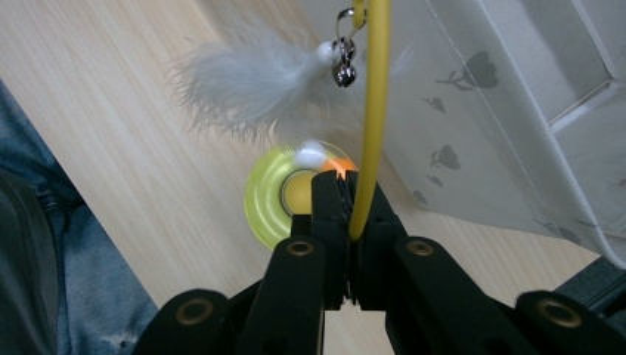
Query: Tell me the distance from the viewpoint to pixel (109, 324). Reply in plain English.
Result: Its depth is about 32.4 centimetres.
Query: Looking at this photo, is pixel (533, 113) or pixel (542, 88) farther from where the picture was taken? Reply in plain English.
Result: Pixel (542, 88), it's more distant.
Query: Let me know the depth of pixel (157, 237). Reply in plain English.
Result: Close to 31.6 centimetres.
Query: Work out how far pixel (349, 289) is from the camera's viewpoint. Reply in plain English.
Result: I'd say 8.9 centimetres.
Query: How far away from the viewer does pixel (614, 200) sit? Reply in plain English.
Result: The camera is 20.0 centimetres from pixel (614, 200).
Query: how about pixel (24, 266), is it farther than 50 centimetres from the camera
Result: nope
